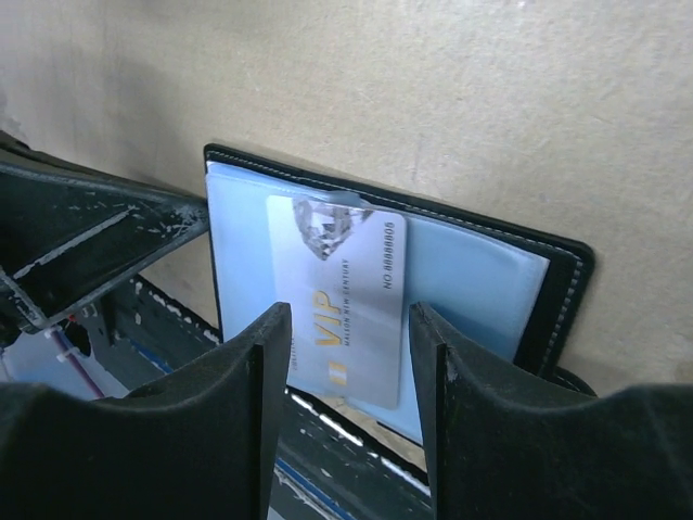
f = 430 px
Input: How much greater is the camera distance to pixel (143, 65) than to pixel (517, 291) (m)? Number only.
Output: 0.076
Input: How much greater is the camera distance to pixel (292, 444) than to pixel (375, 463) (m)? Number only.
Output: 0.039
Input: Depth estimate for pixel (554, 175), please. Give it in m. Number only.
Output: 0.112
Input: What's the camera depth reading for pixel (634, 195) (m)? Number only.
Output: 0.103
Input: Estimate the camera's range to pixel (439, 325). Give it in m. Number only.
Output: 0.118
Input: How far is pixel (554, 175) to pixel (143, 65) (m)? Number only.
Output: 0.187
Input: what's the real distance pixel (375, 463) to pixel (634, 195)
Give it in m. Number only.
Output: 0.161
